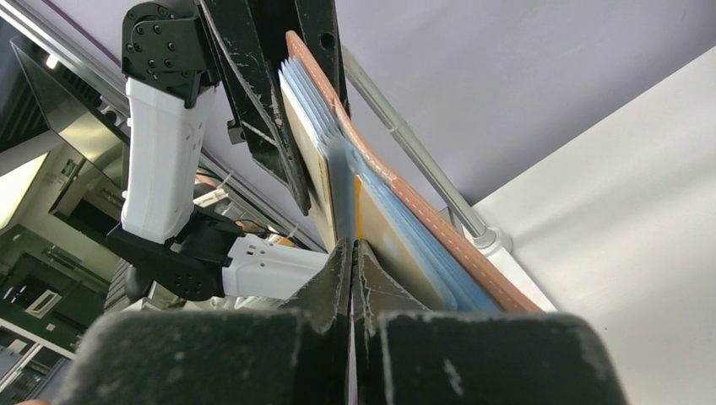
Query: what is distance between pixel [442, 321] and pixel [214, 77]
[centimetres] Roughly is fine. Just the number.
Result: 32
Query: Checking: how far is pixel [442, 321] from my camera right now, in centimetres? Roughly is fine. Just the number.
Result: 3
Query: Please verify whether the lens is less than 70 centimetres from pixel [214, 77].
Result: Yes.
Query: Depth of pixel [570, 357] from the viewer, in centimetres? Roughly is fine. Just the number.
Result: 3
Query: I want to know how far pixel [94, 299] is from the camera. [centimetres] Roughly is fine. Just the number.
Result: 419
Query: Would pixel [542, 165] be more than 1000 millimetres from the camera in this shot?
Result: No.
